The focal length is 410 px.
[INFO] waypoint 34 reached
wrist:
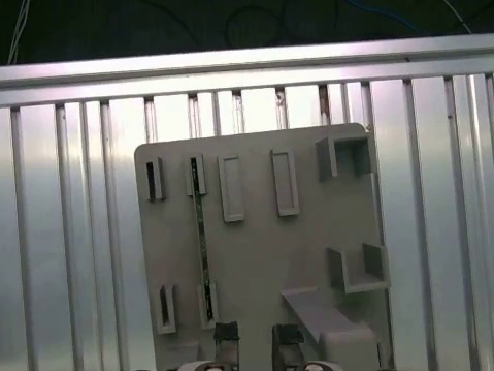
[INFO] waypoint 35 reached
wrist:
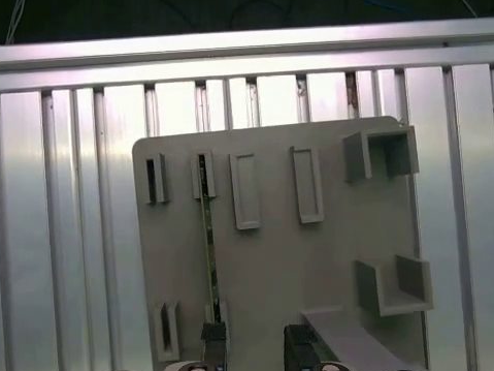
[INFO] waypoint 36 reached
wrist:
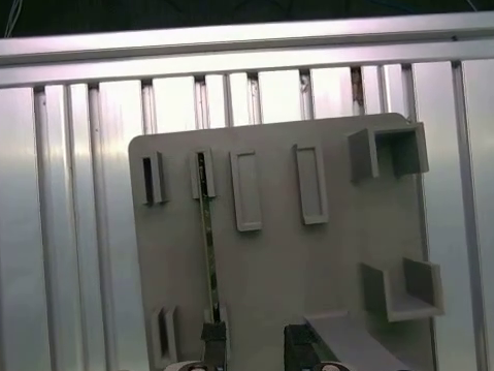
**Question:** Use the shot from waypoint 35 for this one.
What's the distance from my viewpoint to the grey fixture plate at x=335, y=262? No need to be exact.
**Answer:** ~0.31 m.

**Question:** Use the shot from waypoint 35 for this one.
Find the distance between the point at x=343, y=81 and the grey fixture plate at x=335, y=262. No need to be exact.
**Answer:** ~0.14 m.

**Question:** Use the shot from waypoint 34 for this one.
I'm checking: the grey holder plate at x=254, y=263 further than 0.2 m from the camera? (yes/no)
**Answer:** Yes.

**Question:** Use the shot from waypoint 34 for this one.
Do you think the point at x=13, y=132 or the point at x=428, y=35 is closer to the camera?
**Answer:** The point at x=13, y=132.

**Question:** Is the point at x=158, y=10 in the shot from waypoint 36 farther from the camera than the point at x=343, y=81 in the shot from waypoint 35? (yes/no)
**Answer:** Yes.

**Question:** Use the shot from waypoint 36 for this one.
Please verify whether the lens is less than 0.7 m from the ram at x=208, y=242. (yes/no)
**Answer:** Yes.

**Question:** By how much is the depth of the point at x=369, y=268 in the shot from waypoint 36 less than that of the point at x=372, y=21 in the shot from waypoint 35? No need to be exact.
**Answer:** 0.90 m.

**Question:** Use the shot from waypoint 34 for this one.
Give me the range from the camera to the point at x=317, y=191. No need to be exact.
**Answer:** ~0.37 m.

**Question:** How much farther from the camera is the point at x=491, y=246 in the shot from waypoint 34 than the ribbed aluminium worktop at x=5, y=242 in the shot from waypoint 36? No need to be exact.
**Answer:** 0.09 m.

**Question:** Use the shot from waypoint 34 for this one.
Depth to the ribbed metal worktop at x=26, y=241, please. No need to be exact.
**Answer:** ~0.35 m.

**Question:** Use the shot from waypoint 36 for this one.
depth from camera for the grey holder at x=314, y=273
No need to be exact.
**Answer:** ~0.30 m.

